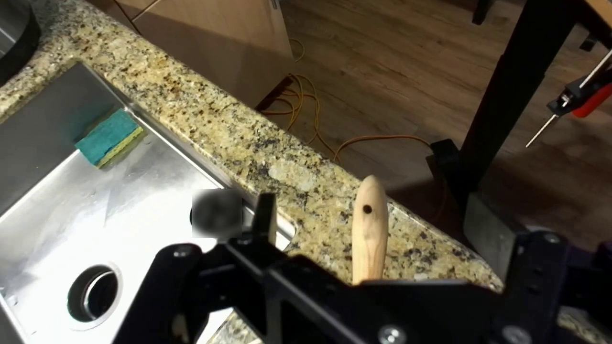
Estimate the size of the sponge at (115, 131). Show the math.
True span ≈ 11.1 cm
Edges: (86, 157), (131, 118)
Span in the image = √((131 - 86)² + (157 - 118)²) = 60 px
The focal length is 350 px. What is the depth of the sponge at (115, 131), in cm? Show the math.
Distance = focal length × true span / span in the image = 350 × 11.1 / 60 = 64.8 cm
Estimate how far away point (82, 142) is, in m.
0.682
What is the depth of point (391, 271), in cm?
36.3
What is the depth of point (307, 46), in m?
1.689
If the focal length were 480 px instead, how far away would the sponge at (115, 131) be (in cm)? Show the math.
Distance = focal length × true span / span in the image = 480 × 11.1 / 60 = 88.8 cm
